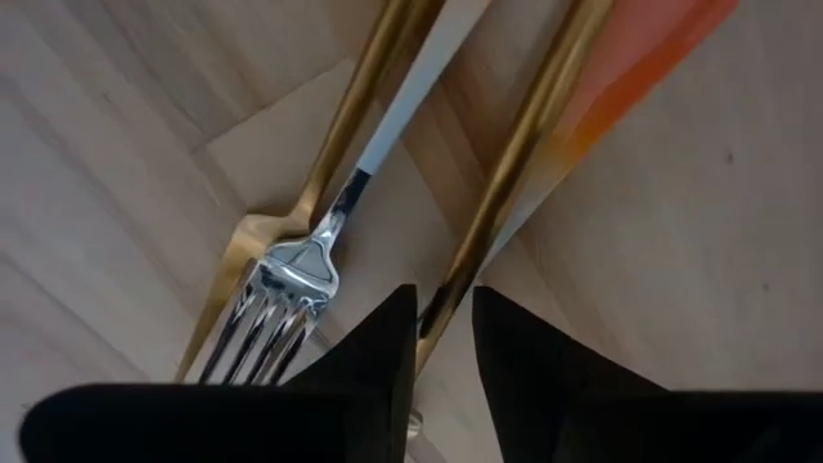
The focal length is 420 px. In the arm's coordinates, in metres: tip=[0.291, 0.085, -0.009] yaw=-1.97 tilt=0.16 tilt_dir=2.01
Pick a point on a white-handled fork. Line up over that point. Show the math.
White-handled fork: at (302, 278)
Spot straight below the gripper: (452, 308)
Gap right in the image ≈ -0.038 m
Gap up in the image ≈ 0.010 m
Image right, in the arm's axes = (cos(yaw), sin(yaw)) = (cos(-1.97), sin(-1.97)) = (-0.389, -0.921)
Image up, in the arm's axes = (-sin(yaw), cos(yaw)) = (0.921, -0.389)
Move = gap right · image right + gap up · image up = -0.038 · (-0.389, -0.921) + 0.010 · (0.921, -0.389) = (0.024, 0.031) m
Goal = tip + move = (0.291, 0.085) + (0.024, 0.031) = (0.315, 0.116) m
Distance to move = √(0.024² + 0.031²) = 0.039 m
Lined up already (within 0.02 m)? 0.039 ≥ 0.02, so no
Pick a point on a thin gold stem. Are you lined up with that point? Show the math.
Thin gold stem: at (507, 180)
Spot straight below the gripper: (452, 308)
Gap right in the image ≈ 0.010 m
Gap up in the image ≈ 0.036 m
Image right, in the arm's axes = (cos(yaw), sin(yaw)) = (cos(-1.97), sin(-1.97)) = (-0.389, -0.921)
Image up, in the arm's axes = (-sin(yaw), cos(yaw)) = (0.921, -0.389)
Move = gap right · image right + gap up · image up = 0.010 · (-0.389, -0.921) + 0.036 · (0.921, -0.389) = (0.029, -0.023) m
Goal = tip + move = (0.291, 0.085) + (0.029, -0.023) = (0.320, 0.062) m
Distance to move = √(0.029² + (-0.023)²) = 0.037 m
Lined up (within 0.02 m)? 0.037 ≥ 0.02, so no
